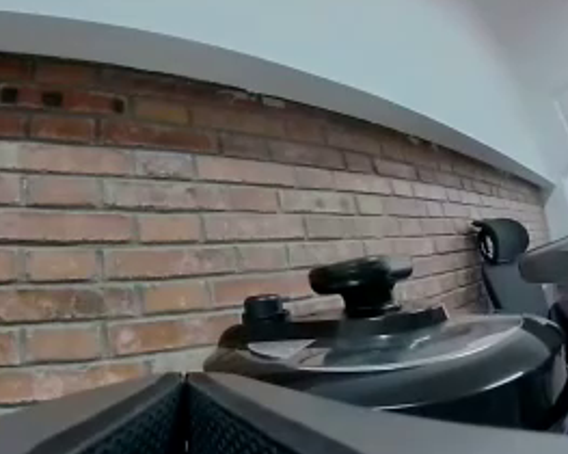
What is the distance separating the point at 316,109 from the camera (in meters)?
0.838

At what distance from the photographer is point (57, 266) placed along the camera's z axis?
0.389 m

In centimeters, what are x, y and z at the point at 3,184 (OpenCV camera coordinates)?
(-40.5, -6.1, 36.0)

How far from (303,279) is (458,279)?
716mm

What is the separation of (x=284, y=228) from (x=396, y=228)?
40.3cm

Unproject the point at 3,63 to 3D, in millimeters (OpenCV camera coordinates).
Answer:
(-464, -289, 385)

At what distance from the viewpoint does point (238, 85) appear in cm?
63.1

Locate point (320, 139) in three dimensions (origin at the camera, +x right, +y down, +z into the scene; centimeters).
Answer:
(9.6, -21.5, 81.9)

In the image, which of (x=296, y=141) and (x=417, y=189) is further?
(x=417, y=189)

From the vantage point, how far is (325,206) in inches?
30.22

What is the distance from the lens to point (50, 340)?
0.361 m

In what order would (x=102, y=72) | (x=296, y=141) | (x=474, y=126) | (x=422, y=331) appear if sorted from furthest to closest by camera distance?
(x=474, y=126) > (x=296, y=141) > (x=102, y=72) > (x=422, y=331)

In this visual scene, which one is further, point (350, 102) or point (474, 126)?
point (474, 126)

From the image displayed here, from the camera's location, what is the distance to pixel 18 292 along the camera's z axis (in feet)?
1.138

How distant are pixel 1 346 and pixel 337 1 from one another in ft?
3.607

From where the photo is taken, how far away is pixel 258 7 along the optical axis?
1.989 ft

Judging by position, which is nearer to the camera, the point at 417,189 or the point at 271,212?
the point at 271,212

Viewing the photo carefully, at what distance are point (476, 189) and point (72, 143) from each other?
1.536m

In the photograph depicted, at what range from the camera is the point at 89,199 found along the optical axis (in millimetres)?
441

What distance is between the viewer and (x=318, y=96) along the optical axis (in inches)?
28.88

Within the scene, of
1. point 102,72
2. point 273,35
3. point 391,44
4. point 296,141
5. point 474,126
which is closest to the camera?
point 102,72

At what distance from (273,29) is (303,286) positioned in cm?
52.4

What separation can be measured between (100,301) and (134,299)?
53 mm
